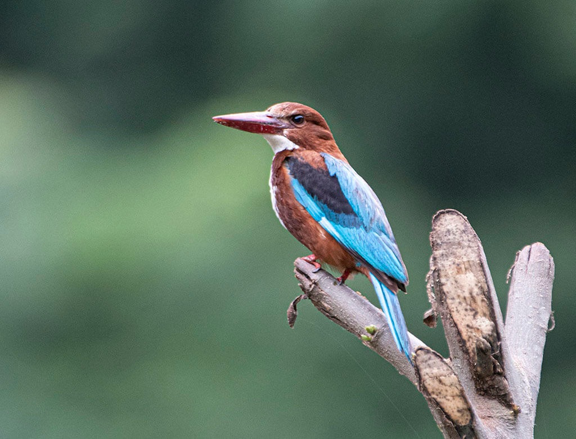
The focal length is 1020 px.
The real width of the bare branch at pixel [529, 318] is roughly 31 mm.
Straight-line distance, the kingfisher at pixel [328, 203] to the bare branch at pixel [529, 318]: 173 mm.
